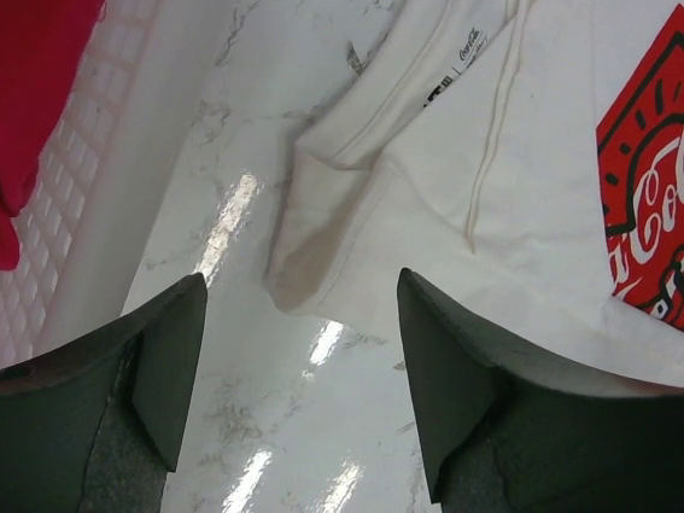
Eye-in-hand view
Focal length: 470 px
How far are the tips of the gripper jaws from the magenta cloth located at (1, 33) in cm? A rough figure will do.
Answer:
around 11 centimetres
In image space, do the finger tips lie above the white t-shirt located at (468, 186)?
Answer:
no
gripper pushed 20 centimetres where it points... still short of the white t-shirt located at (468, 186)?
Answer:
no
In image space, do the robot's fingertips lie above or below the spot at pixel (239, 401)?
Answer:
above
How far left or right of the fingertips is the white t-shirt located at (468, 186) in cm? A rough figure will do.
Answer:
right: 10 centimetres
